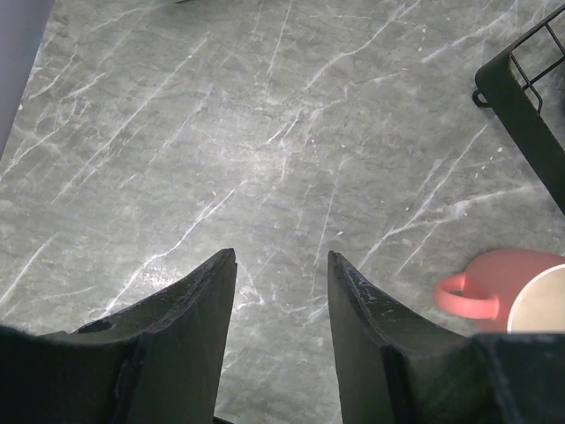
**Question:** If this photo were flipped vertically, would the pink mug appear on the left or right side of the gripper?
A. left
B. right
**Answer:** B

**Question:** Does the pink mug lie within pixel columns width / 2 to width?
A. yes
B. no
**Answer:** A

